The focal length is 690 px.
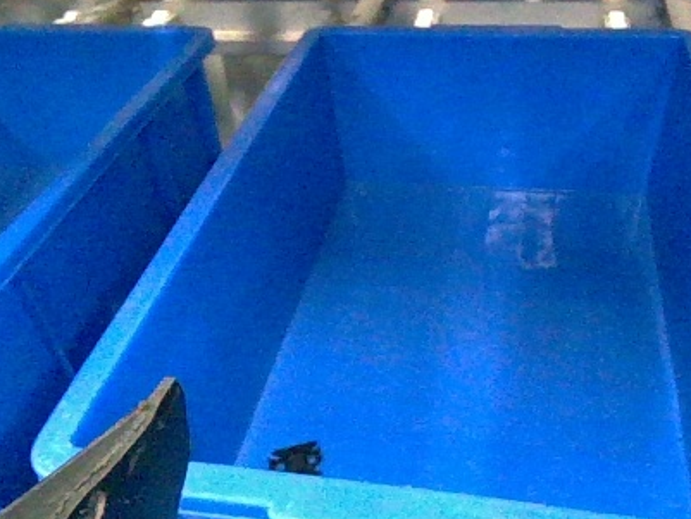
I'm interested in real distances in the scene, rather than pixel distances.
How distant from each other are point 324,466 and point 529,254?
0.960 ft

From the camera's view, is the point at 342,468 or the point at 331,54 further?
the point at 331,54

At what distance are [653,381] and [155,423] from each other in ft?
1.66

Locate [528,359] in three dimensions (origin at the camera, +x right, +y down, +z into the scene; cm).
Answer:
(14.9, 8.1, 54.7)

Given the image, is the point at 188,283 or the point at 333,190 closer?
the point at 188,283

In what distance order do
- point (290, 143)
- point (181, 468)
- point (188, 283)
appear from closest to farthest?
1. point (181, 468)
2. point (188, 283)
3. point (290, 143)

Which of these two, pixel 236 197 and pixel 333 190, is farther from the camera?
pixel 333 190

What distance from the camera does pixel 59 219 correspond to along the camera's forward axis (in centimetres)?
45.8

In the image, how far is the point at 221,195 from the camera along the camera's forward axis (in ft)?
1.52

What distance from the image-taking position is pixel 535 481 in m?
0.46

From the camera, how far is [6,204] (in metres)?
0.80

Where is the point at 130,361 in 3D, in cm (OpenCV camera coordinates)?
(-11.3, 5.4, 37.4)

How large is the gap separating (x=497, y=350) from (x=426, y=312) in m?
0.07

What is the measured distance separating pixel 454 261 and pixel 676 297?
203 mm

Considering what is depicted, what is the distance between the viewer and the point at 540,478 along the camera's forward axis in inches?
18.25

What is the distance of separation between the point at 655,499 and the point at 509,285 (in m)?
0.23

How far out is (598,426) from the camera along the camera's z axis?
0.49 meters

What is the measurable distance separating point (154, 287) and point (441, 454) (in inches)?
9.21

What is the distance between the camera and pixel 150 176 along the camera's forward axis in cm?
59.1

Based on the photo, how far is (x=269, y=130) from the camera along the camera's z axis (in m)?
0.55

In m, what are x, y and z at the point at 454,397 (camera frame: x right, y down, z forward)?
(0.084, 0.107, 0.527)

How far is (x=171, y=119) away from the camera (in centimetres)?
61.8

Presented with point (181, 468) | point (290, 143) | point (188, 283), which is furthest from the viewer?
point (290, 143)
